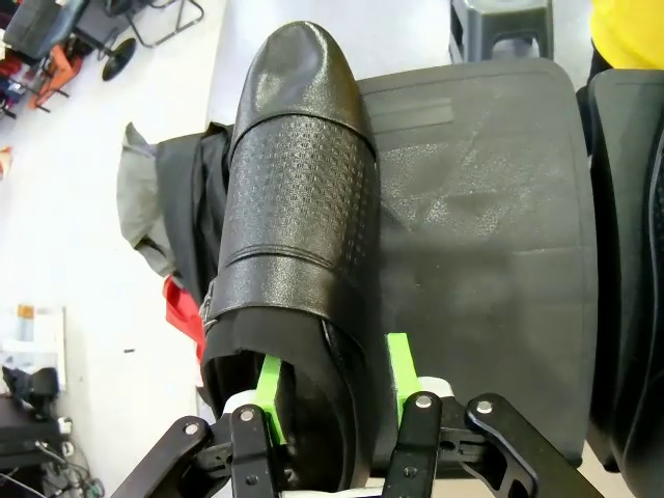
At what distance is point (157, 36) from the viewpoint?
1897mm

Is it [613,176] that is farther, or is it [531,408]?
[531,408]

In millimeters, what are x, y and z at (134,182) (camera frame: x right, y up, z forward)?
(-370, 135, 622)

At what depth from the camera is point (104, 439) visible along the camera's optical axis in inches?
64.23

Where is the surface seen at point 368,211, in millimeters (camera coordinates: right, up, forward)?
(17, 21, 179)

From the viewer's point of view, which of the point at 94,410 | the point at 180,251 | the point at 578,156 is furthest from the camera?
the point at 94,410

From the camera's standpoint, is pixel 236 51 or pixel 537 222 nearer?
pixel 537 222

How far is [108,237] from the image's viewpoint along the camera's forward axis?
5.783 feet

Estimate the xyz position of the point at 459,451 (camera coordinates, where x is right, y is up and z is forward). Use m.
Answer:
(0.036, -0.056, 0.093)

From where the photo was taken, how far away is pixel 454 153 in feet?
0.640

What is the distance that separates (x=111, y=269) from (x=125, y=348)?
1.368 feet

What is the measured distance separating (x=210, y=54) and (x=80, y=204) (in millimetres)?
1189

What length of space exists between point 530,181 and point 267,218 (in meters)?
0.139

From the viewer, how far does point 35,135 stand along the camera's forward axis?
242.4 centimetres

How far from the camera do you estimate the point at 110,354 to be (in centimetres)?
165.4

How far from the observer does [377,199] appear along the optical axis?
0.194 meters

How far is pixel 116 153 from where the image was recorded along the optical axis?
1847 millimetres

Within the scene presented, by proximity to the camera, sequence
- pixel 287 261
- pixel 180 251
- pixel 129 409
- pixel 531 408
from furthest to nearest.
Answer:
pixel 129 409 > pixel 180 251 > pixel 531 408 > pixel 287 261

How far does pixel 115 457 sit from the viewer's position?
5.191 ft

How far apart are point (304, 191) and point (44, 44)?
2603 millimetres

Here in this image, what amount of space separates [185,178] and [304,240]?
1.713 ft

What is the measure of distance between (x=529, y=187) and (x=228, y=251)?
0.517 feet
